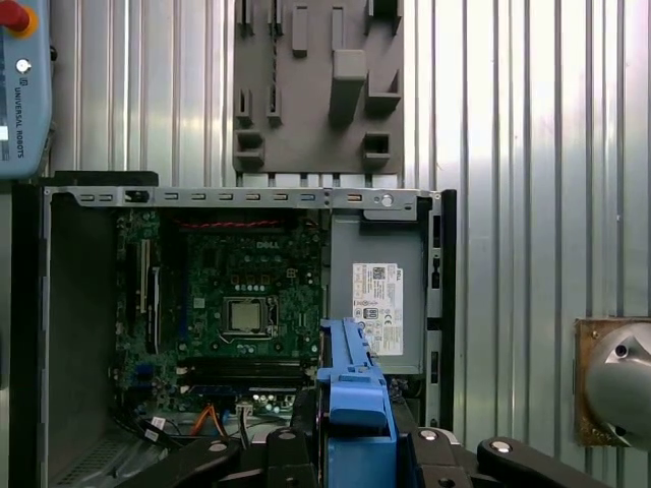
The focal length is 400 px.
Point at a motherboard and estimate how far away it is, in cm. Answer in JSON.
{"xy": [220, 297], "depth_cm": 47.5}
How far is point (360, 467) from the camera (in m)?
0.122
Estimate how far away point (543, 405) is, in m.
0.500
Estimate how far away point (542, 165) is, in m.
0.500
